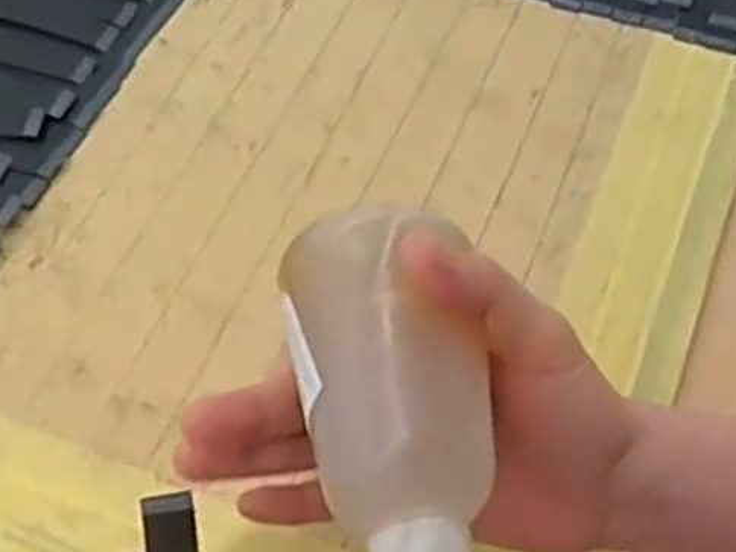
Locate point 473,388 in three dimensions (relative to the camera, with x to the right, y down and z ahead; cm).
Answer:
(3.2, 3.4, 30.8)

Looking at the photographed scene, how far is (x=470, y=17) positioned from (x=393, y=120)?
84mm

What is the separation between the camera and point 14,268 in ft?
1.597

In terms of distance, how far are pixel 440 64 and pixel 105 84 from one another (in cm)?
17.8

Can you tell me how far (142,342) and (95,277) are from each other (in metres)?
0.043

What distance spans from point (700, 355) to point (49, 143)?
13.24 inches

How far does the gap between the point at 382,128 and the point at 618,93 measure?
0.128 m

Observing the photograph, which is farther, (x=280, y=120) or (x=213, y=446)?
(x=280, y=120)

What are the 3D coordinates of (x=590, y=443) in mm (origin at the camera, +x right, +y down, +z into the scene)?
(74, 56, 334)

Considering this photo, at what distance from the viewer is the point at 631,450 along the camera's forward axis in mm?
338

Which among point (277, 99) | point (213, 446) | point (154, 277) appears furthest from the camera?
point (277, 99)

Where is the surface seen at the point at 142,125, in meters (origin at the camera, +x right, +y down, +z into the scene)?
(-0.117, -0.078, 0.531)

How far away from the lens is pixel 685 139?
20.40 inches

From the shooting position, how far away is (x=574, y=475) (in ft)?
1.108

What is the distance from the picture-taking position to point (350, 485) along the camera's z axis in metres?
0.300

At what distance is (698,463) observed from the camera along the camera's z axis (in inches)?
13.62

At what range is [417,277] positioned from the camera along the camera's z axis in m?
0.302

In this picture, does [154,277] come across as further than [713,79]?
No

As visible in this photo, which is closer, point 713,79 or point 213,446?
point 213,446

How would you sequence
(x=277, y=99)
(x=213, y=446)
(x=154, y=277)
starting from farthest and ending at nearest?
(x=277, y=99), (x=154, y=277), (x=213, y=446)

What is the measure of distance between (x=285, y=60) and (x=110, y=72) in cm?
9.3

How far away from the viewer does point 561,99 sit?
1.760 ft

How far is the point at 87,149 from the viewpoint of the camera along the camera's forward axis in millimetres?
522
